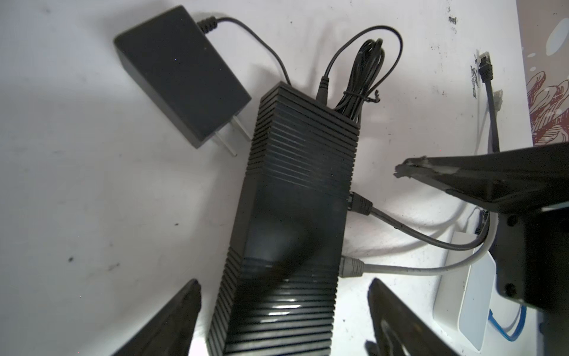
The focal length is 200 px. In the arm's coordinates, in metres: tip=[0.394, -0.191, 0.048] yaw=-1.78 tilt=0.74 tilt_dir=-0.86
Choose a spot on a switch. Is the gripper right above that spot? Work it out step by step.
Switch: at (295, 216)
Spot straight below the gripper: (271, 281)
Offset right in the image: about 0.015 m
Offset up in the image: about 0.030 m
Image right, in the arm's axes = (cos(yaw), sin(yaw)) = (cos(-1.78), sin(-1.78)) = (-0.208, -0.978)
Image up, in the arm's axes = (-sin(yaw), cos(yaw)) = (0.978, -0.208)
Move = offset right * image right + offset up * image up = 0.015 * (-0.208, -0.978) + 0.030 * (0.978, -0.208) = (0.026, -0.021) m
Target = tip + move = (0.394, -0.191) + (0.026, -0.021) = (0.420, -0.212) m
Distance to move = sqrt(0.026^2 + (-0.021)^2) = 0.033 m
Lined up (within 0.02 m)? 0.033 >= 0.02, so no
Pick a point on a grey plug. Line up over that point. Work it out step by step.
Grey plug: at (350, 266)
Spot straight below the gripper: (271, 281)
Offset right in the image: about 0.067 m
Offset up in the image: about -0.006 m, ignoring height (the point only appears above the landing spot because of the viewpoint)
Image right, in the arm's axes = (cos(yaw), sin(yaw)) = (cos(-1.78), sin(-1.78)) = (-0.208, -0.978)
Image up, in the arm's axes = (-sin(yaw), cos(yaw)) = (0.978, -0.208)
Move = offset right * image right + offset up * image up = 0.067 * (-0.208, -0.978) + (-0.006) * (0.978, -0.208) = (-0.020, -0.064) m
Target = tip + move = (0.394, -0.191) + (-0.020, -0.064) = (0.374, -0.255) m
Distance to move = sqrt((-0.020)^2 + (-0.064)^2) = 0.067 m
Lined up to begin with (within 0.02 m)? 0.067 >= 0.02, so no
